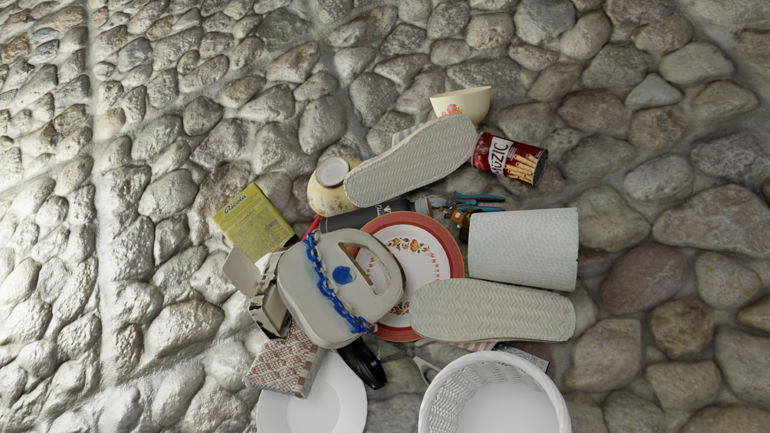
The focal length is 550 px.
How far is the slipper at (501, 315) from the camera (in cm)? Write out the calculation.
Opposite edges: (408, 312), (575, 312)
True size parallel to the image plane ~ 27.0 cm
Apparent size = 575 - 408 = 167 px
Distance = focal length * true size / apparent size = 550 * 27.0 / 167 = 88.9 cm
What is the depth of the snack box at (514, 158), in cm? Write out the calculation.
Opposite edges: (474, 147), (545, 169)
True size parallel to the image plane ~ 13.4 cm
Apparent size = sqrt((545 - 474)**2 + (169 - 147)**2) = 74 px
Distance = focal length * true size / apparent size = 550 * 13.4 / 74 = 99.6 cm
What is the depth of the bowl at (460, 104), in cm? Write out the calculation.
Opposite edges: (429, 100), (491, 91)
True size parallel to the image plane ~ 12.0 cm
Apparent size = sqrt((491 - 429)**2 + (100 - 91)**2) = 63 px
Distance = focal length * true size / apparent size = 550 * 12.0 / 63 = 104.8 cm
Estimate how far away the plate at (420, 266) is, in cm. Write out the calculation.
Opposite edges: (406, 211), (406, 342)
True size parallel to the image plane ~ 23.2 cm
Apparent size = 342 - 211 = 131 px
Distance = focal length * true size / apparent size = 550 * 23.2 / 131 = 97.4 cm
